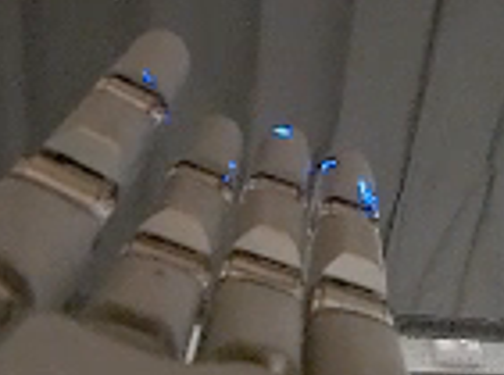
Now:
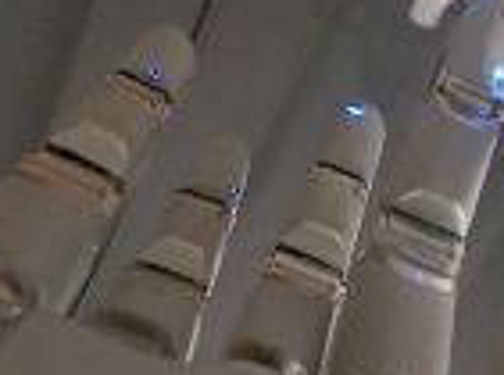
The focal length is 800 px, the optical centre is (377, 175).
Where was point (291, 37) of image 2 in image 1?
out of view
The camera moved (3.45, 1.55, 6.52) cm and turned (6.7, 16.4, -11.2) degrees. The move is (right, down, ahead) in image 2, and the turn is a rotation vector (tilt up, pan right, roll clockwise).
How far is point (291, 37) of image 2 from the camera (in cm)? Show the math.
Match in image 1: out of view, so can't triangulate
Estimated depth ≈ 71.2 cm
